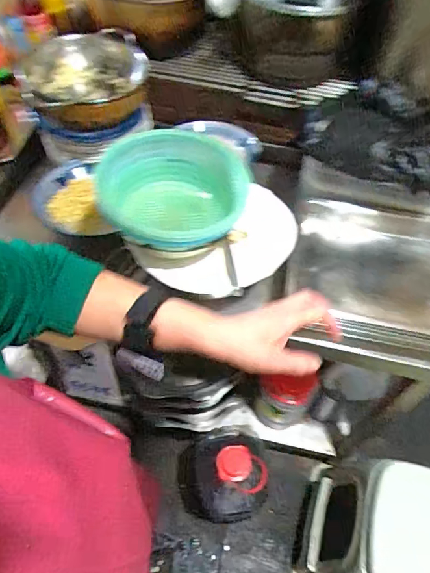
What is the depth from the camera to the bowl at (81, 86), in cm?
94.7
